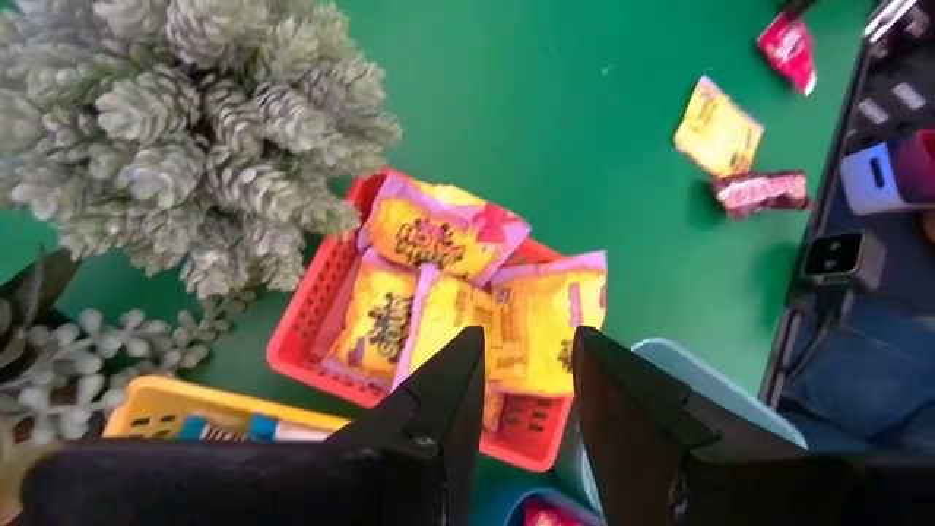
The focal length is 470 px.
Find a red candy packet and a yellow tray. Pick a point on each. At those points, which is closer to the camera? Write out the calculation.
Red candy packet: pixel (783, 41), depth ≈ 45.2 cm
Yellow tray: pixel (164, 399), depth ≈ 20.8 cm
Compare the depths: 20.8 < 45.2
Closer: yellow tray
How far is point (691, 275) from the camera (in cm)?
37.2
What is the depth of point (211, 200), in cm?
17.4
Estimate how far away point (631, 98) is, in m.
0.386
